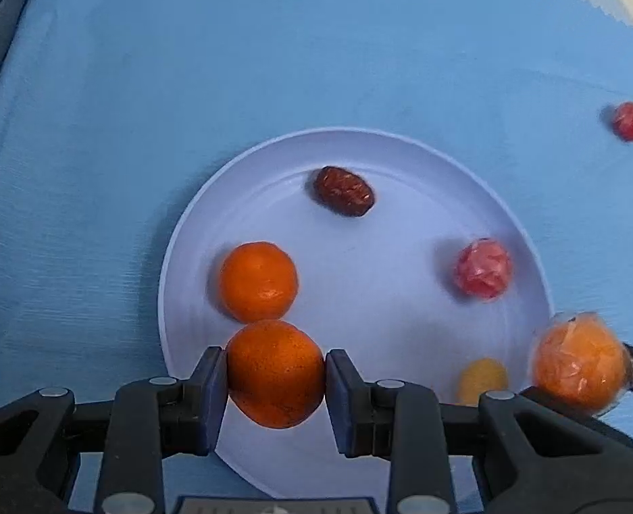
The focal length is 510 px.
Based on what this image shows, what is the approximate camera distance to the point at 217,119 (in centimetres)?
28.1

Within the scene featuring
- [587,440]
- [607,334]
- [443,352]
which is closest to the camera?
[587,440]

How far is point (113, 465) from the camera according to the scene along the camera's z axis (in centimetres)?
6.9

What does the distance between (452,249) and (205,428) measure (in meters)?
0.198

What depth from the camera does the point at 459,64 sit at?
342mm

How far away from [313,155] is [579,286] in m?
0.182

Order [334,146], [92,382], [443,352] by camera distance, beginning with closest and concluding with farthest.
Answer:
[92,382] < [443,352] < [334,146]

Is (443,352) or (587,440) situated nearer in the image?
(587,440)

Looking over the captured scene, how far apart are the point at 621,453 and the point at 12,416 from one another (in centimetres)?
11.0

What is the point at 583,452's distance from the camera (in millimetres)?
76

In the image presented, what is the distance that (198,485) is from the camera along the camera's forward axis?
198mm

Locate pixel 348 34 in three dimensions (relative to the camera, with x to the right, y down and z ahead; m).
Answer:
(0.025, -0.158, 0.333)

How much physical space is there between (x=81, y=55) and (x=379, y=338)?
249 mm

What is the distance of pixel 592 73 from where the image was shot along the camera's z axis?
1.231 ft

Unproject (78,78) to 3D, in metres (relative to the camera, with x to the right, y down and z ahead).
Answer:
(-0.145, -0.109, 0.269)

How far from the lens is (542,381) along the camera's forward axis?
0.168 m

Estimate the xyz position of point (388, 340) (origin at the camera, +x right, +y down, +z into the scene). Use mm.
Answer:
(35, 41, 243)

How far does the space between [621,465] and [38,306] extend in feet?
0.762

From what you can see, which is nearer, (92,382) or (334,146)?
(92,382)

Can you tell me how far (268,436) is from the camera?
8.26 inches

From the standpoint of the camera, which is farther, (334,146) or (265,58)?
(265,58)

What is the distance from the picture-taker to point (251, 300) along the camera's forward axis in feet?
0.711

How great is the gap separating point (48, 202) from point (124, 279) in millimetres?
61
